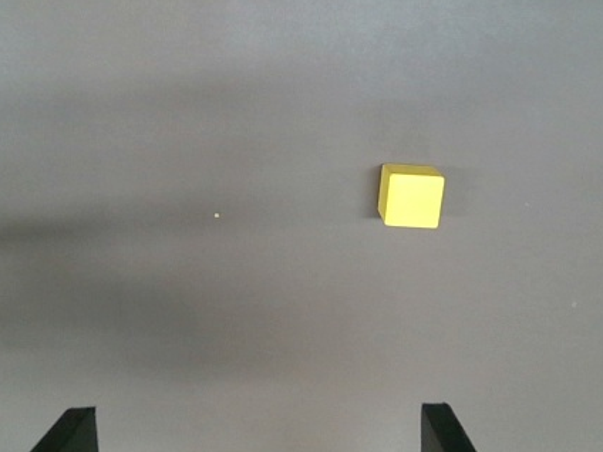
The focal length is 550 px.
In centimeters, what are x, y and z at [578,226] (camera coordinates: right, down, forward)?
(28.1, 0.1, 55.8)

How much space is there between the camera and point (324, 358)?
610mm

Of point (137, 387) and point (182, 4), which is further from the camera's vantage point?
point (137, 387)

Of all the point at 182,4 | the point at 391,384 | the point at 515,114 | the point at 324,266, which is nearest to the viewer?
the point at 182,4

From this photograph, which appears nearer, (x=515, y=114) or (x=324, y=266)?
(x=515, y=114)

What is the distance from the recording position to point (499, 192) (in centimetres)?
54.7

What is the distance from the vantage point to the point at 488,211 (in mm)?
554

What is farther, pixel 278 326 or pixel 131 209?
pixel 278 326

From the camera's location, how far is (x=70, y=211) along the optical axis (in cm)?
55.5

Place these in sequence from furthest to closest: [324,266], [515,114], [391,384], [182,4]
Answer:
[391,384] > [324,266] > [515,114] > [182,4]

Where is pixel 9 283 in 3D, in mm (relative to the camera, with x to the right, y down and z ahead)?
(-311, 61, 582)

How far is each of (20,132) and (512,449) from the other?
642 mm

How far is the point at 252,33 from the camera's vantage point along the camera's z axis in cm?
49.9

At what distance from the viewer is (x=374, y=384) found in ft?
2.036

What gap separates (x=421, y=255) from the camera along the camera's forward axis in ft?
1.869

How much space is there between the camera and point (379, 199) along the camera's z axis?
54.9cm

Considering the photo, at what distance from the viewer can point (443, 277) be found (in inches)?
22.73

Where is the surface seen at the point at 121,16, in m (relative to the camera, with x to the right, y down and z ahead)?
(-0.164, -0.191, 0.494)

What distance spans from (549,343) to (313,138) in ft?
1.124

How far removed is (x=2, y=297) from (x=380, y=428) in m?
0.445

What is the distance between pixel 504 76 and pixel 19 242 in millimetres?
510

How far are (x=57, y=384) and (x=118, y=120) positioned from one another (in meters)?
0.316

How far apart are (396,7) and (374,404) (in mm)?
423
